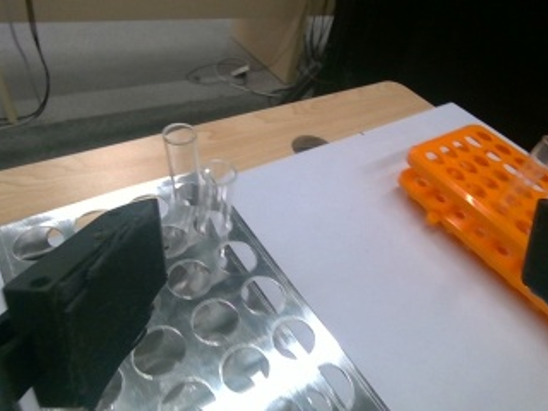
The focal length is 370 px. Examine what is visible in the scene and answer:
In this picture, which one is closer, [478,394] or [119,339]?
[119,339]

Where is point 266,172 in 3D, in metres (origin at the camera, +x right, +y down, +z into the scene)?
(-0.006, -0.030, 0.336)

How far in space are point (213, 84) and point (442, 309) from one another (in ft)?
5.546

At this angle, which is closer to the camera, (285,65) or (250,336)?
(250,336)

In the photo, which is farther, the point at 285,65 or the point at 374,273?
the point at 285,65

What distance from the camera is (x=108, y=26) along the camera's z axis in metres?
2.029

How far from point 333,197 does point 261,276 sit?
0.172m

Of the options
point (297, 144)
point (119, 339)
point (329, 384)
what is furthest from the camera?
point (297, 144)

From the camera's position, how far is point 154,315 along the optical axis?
0.150m

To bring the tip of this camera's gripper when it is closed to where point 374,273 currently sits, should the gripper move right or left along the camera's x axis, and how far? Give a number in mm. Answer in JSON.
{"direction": "right", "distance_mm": 56}

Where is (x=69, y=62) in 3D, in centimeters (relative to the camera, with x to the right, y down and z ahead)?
(-90.3, -63.4, 170.6)

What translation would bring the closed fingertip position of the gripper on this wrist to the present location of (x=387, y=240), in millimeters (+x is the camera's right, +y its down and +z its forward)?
(75, 23, 191)

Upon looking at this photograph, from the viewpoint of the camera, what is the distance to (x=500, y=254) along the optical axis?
28.4cm

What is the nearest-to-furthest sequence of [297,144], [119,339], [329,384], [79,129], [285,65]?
[119,339], [329,384], [297,144], [79,129], [285,65]

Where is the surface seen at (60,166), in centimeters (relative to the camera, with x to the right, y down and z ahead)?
(-18.0, -3.3, 32.8)

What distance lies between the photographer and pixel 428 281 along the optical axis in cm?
27.8

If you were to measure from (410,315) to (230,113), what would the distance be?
1479 millimetres

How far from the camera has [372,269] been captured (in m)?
0.278

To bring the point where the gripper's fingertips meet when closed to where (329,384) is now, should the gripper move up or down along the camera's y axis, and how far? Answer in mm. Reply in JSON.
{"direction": "down", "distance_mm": 63}

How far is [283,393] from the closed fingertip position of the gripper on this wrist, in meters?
0.070

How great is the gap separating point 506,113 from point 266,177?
0.976 metres

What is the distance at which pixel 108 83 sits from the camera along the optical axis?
1641 millimetres

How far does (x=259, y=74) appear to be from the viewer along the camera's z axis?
1.900 meters

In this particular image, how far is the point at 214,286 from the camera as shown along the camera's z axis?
0.533 feet

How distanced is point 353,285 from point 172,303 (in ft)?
0.492

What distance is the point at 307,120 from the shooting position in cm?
44.3

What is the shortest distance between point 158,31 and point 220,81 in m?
0.579
